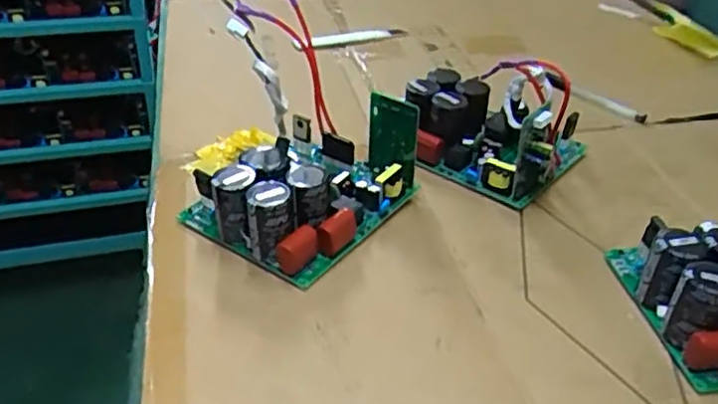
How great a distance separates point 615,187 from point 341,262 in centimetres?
25.1

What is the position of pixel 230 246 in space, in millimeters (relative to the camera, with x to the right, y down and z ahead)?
(-87, 30, 451)

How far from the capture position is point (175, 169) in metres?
0.545

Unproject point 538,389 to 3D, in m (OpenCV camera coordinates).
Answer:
(0.098, 0.103, 0.367)

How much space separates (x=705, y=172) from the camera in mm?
601

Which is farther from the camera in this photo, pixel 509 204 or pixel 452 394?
pixel 509 204

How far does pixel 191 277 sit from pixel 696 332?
0.308 m

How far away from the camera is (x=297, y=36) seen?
0.499 metres

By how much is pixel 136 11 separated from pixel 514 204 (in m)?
0.947

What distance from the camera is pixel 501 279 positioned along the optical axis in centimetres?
44.3

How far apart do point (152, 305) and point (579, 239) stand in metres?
0.302

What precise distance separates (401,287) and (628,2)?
826 mm

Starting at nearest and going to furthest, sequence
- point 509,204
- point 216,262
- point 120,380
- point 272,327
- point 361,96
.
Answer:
1. point 272,327
2. point 216,262
3. point 509,204
4. point 361,96
5. point 120,380

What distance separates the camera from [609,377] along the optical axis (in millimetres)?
382

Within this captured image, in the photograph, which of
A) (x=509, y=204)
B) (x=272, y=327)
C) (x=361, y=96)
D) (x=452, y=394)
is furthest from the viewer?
(x=361, y=96)

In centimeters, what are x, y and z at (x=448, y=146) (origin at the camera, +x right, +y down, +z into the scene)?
(7.2, -4.4, 53.7)

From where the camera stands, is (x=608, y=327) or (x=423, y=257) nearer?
(x=608, y=327)

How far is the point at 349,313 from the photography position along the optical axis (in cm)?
41.0

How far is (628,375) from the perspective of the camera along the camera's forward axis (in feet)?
1.258

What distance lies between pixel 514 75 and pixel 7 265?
1.222m

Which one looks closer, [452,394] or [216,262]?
[452,394]

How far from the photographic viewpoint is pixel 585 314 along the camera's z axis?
0.426 metres

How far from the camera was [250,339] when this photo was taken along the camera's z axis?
1.287ft
